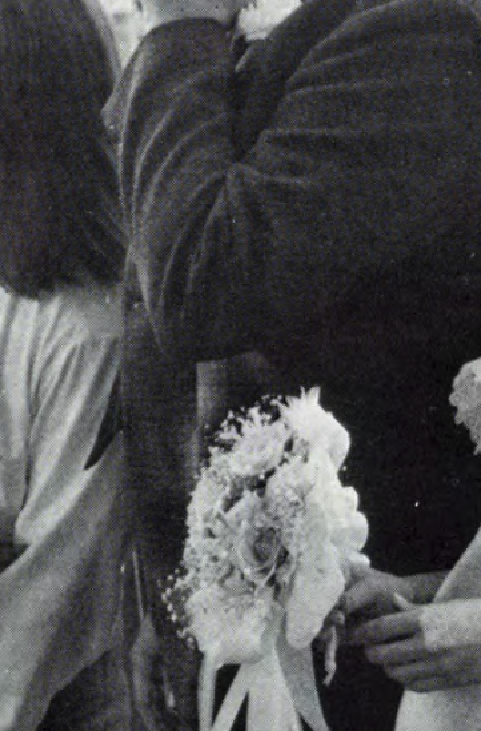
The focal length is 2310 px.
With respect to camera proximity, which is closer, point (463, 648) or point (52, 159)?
point (463, 648)

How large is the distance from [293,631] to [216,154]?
453mm

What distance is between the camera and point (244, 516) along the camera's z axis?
6.89 ft

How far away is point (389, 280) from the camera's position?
2.28 metres

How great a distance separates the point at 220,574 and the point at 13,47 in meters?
0.80

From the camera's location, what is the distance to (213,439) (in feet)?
7.94

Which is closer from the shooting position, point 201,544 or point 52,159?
point 201,544

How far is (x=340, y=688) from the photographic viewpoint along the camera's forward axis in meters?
2.40

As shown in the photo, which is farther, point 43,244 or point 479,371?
point 43,244

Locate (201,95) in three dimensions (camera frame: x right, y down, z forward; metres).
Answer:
(-0.04, -0.25, 2.21)

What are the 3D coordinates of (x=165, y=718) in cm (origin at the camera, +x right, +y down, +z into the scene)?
(-9, 41, 269)

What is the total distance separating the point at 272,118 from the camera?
2.26 meters

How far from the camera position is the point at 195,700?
8.32 feet

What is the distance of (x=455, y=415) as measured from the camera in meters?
2.33

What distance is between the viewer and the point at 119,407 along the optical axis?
2694 mm

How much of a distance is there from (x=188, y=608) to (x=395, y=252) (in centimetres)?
40

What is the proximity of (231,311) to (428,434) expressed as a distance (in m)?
0.27

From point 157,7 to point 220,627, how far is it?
601mm

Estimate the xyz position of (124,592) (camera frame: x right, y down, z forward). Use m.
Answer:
(-0.14, 0.27, 2.79)

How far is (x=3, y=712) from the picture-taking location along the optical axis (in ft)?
8.83

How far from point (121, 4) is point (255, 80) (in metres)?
1.02
